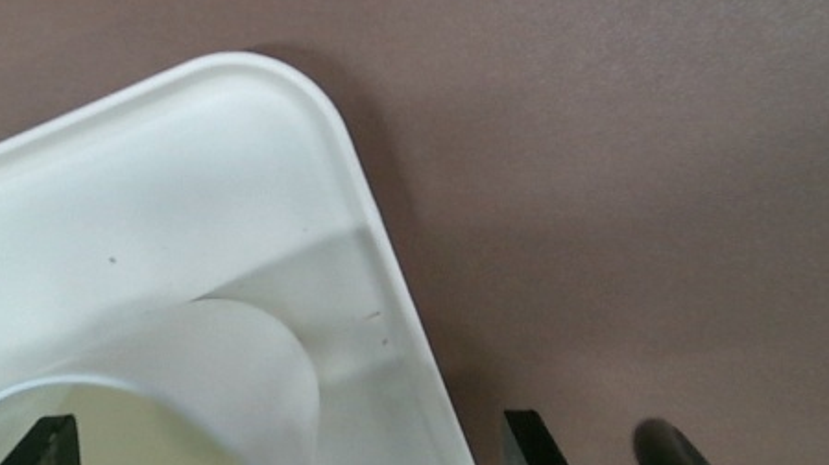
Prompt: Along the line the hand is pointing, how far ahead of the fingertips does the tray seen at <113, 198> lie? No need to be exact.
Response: 6 cm

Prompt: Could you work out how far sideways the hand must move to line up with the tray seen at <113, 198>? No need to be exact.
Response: Left by 6 cm

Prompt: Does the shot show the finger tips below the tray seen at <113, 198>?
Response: Yes

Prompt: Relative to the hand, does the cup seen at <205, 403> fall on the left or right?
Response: Left

